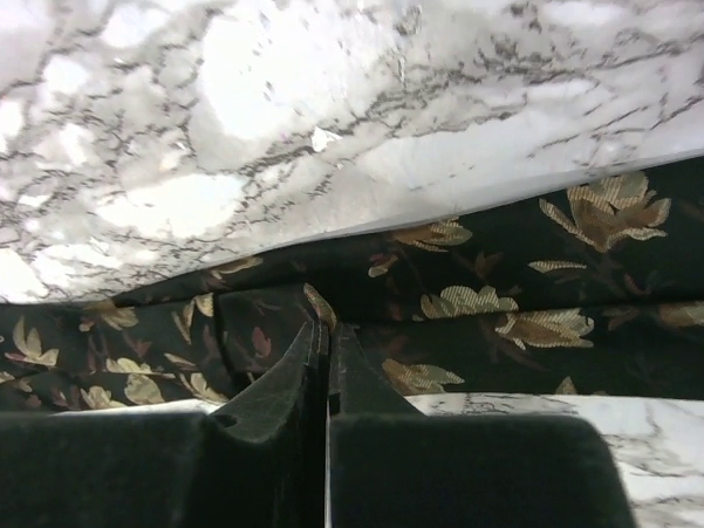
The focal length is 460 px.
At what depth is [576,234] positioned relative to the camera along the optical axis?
13.6 cm

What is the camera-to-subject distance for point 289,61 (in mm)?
145

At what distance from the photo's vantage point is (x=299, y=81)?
146 mm

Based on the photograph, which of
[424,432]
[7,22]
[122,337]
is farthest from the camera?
[122,337]

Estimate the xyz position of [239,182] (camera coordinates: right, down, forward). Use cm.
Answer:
(-4.1, -3.0, 16.9)

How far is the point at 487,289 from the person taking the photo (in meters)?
0.15

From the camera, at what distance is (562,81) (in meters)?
0.12

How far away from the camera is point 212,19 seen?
0.15 meters

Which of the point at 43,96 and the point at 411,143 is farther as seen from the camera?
the point at 43,96

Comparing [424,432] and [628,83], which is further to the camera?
[628,83]

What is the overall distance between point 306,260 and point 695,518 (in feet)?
0.57

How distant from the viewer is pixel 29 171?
0.662 ft

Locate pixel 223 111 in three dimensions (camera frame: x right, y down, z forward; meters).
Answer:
(-0.045, -0.053, 0.159)

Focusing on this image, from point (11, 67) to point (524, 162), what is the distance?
0.20m

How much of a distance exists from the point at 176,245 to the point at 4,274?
122 millimetres

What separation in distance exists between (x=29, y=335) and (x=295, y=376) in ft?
0.70

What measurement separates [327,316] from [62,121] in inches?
5.25

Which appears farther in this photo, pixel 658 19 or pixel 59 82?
pixel 59 82

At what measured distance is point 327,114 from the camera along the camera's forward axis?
148 millimetres

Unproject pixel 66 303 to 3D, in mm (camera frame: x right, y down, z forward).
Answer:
(-148, 21, 234)

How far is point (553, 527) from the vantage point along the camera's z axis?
0.093 feet

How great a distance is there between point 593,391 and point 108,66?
0.21m

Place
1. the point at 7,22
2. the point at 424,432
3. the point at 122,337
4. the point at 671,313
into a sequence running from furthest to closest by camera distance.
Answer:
the point at 122,337, the point at 7,22, the point at 671,313, the point at 424,432
